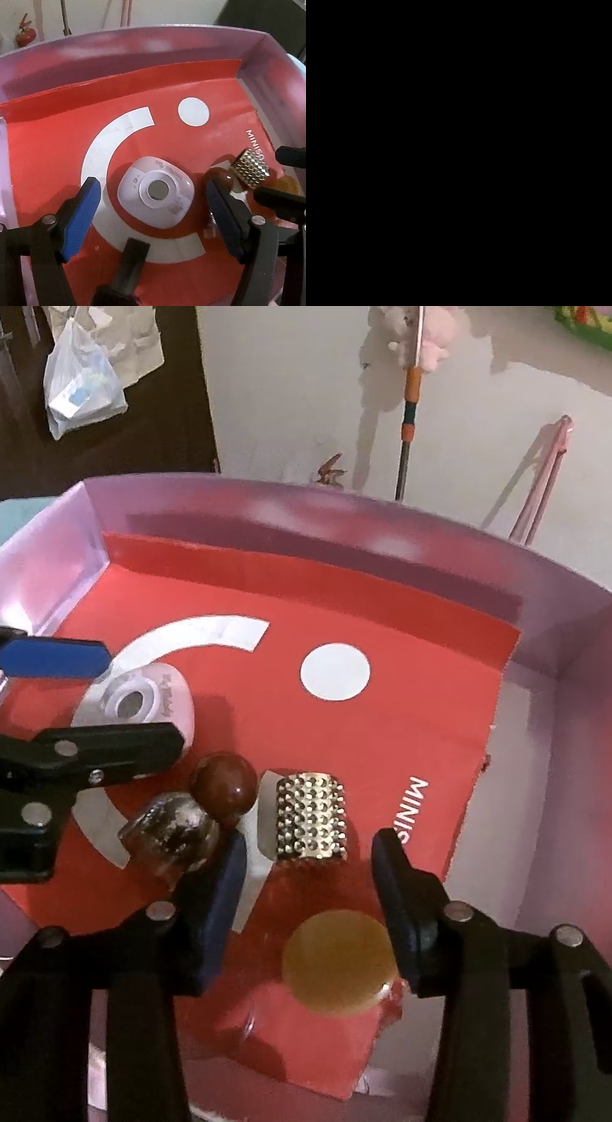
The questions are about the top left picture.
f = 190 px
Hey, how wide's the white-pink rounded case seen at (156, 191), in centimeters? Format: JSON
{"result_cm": 5.0}
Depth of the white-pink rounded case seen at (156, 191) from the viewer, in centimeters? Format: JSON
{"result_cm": 12.3}
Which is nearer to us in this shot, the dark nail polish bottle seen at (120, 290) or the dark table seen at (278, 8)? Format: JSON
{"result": "dark nail polish bottle"}
